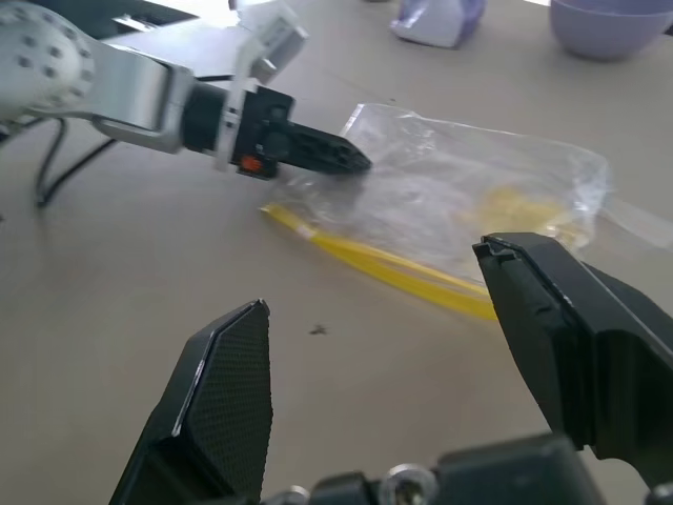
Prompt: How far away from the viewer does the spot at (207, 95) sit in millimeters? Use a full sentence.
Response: The z-distance from the camera to the spot at (207, 95) is 273 millimeters.

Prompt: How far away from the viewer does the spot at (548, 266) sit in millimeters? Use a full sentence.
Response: The z-distance from the camera to the spot at (548, 266) is 71 millimeters.

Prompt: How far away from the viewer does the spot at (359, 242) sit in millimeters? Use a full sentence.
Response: The z-distance from the camera to the spot at (359, 242) is 271 millimeters.

